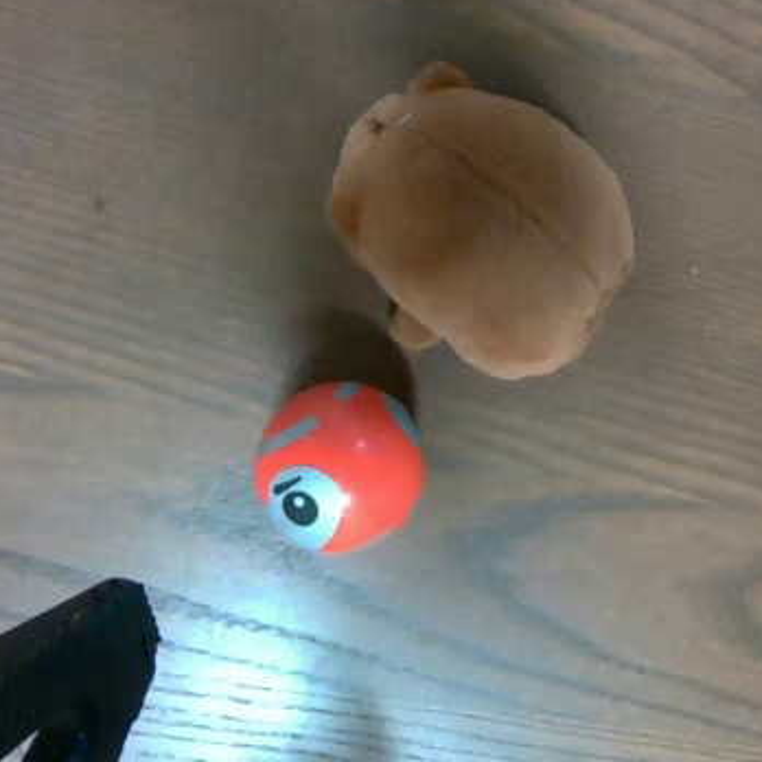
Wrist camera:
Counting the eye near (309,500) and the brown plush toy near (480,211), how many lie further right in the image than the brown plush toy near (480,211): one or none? none
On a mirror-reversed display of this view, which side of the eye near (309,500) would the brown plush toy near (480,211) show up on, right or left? left
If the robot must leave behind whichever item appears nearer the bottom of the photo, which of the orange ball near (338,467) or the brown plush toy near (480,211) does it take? the brown plush toy
